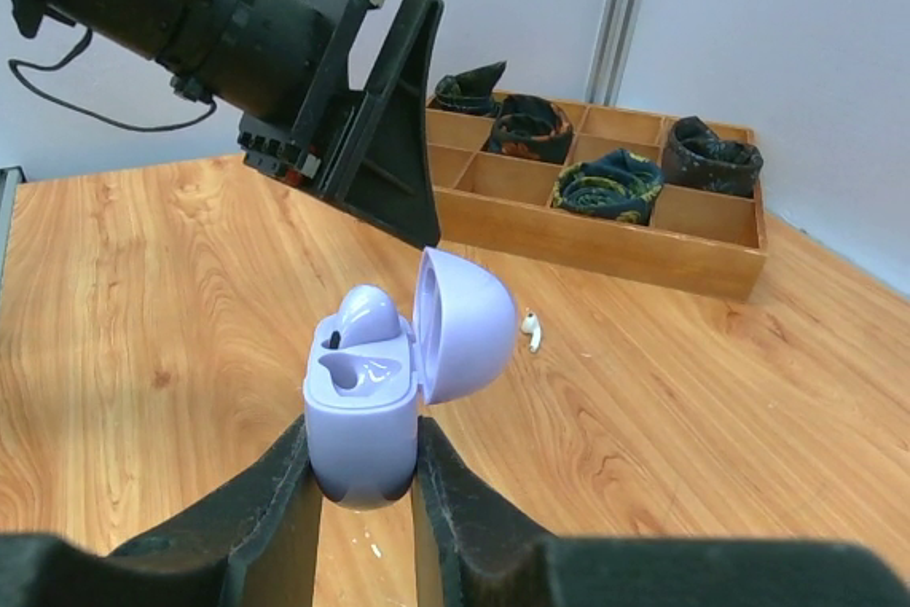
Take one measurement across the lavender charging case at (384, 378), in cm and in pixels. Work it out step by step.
Real size ≈ 4.6 cm
Endpoints: (313, 469), (476, 265)
Size in pixels = √((476 - 313)² + (469 - 265)²) = 261 px
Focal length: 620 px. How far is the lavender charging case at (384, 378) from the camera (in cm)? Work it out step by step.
Depth = focal length × real size / size in pixels = 620 × 4.6 / 261 = 10.9 cm
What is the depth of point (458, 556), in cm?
6.9
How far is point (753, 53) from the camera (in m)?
0.64
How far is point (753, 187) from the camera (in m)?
0.54
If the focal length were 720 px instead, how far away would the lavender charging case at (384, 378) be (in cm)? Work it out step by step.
Depth = focal length × real size / size in pixels = 720 × 4.6 / 261 = 12.7 cm
